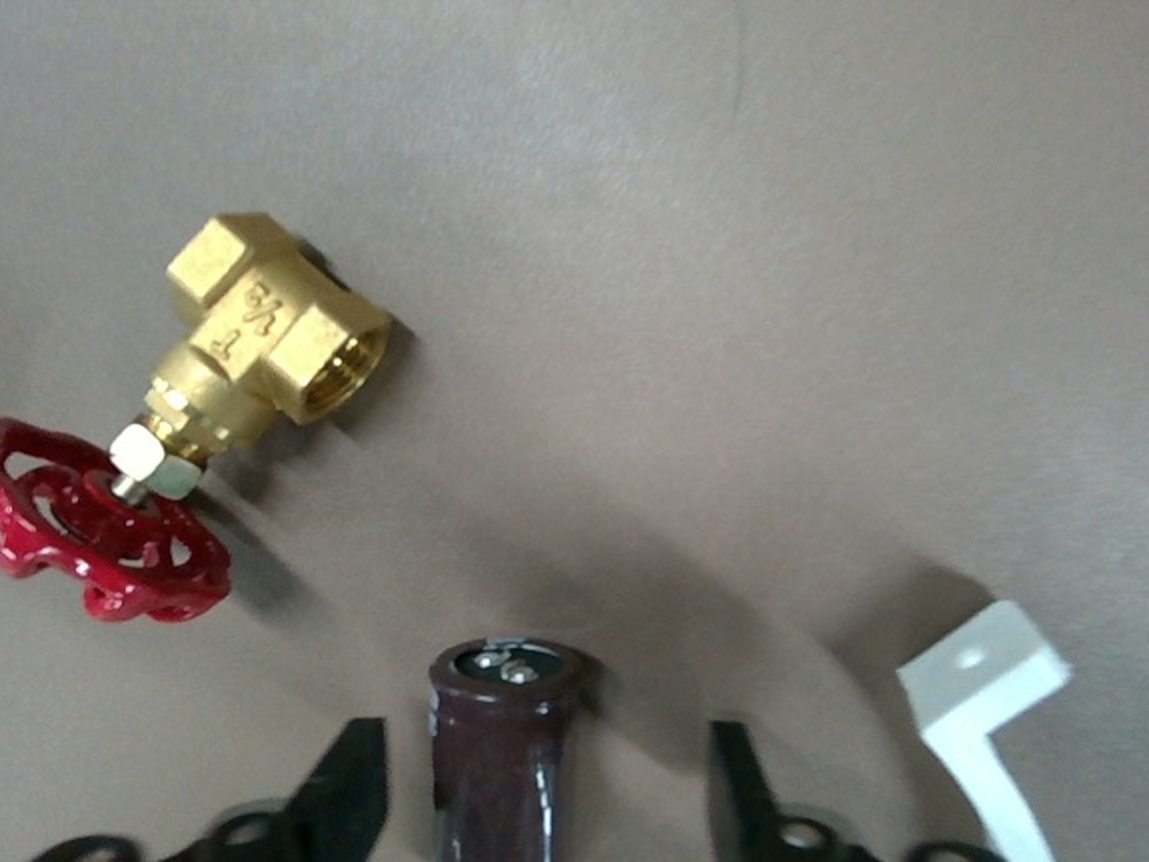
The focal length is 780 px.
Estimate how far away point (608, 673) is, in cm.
16.4
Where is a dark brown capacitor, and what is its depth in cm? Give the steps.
Position in the image: (504, 699)
Opposite edges: (436, 799), (568, 799)
Size in the image = 568 - 436 = 132 px
True size ≈ 2.5 cm
Depth = focal length × true size / size in the image = 780 × 2.5 / 132 = 14.8 cm
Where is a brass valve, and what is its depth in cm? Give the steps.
Position in the image: (282, 341)
Opposite edges: (120, 497), (315, 265)
Size in the image = √((315 - 120)² + (497 - 265)²) = 303 px
True size ≈ 5.7 cm
Depth = focal length × true size / size in the image = 780 × 5.7 / 303 = 14.7 cm
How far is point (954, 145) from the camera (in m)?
0.137
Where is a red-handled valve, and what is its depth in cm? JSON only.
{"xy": [144, 559], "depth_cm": 14.4}
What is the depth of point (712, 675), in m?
0.160
